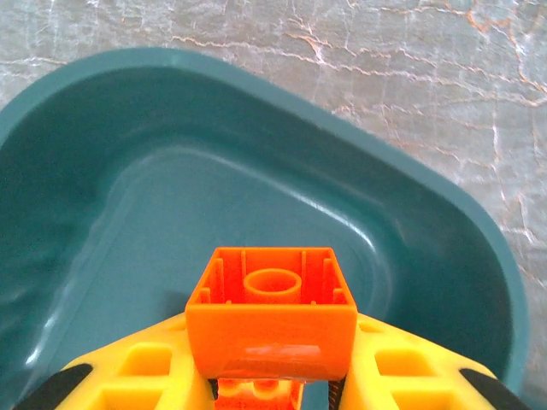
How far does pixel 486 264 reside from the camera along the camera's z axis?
103mm

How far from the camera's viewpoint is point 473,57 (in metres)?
0.172

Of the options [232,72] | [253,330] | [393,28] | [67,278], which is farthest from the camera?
[393,28]

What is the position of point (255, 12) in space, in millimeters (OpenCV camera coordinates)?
(-6, -92, 158)

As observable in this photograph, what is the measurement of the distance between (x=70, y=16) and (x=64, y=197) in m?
0.088

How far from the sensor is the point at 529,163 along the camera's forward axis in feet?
0.573

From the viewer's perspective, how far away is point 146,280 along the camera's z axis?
148 millimetres

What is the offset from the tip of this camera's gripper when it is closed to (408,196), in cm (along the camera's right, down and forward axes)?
(4.4, -3.8, 1.5)

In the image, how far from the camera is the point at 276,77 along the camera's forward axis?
0.159 m

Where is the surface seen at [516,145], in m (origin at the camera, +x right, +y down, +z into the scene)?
(0.129, -0.031, 0.174)

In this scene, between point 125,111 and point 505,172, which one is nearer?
point 125,111

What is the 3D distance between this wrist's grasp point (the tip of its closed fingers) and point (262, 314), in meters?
0.036

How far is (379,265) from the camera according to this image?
0.513ft

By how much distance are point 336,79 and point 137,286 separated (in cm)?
13.4

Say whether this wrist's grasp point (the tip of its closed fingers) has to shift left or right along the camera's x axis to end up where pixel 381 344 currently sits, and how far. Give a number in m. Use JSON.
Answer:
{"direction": "right", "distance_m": 0.023}

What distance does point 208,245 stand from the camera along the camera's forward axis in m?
0.152

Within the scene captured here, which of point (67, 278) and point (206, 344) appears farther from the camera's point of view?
point (67, 278)

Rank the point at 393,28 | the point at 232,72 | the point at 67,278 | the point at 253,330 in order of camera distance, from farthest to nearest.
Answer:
the point at 393,28
the point at 67,278
the point at 232,72
the point at 253,330

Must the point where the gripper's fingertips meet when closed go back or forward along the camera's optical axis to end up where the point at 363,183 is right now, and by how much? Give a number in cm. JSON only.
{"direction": "forward", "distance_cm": 2.6}

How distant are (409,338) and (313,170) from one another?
0.073 metres

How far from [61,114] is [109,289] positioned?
0.083m

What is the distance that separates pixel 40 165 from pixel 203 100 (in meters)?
0.053

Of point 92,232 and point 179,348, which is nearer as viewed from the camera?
point 179,348

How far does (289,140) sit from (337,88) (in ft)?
0.221

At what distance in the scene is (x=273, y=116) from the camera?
0.328ft

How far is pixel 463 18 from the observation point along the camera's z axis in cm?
17.1

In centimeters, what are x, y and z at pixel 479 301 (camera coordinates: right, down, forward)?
(6.8, 3.1, 10.8)
